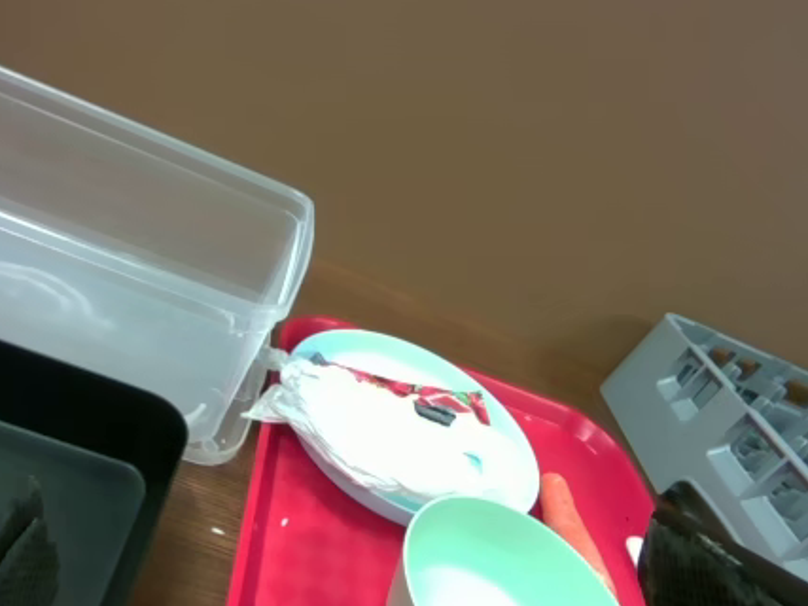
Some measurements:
**Question:** In the end effector's frame, what displacement reaches the red tray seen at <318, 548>?
**Answer:** Left by 1.4 cm; down by 16.9 cm; forward by 16.1 cm

**Question:** How do I get my jaws over to the mint-green bowl seen at <491, 576>? Need all three directions.
**Answer:** Right by 7.8 cm; down by 19.5 cm; forward by 16.6 cm

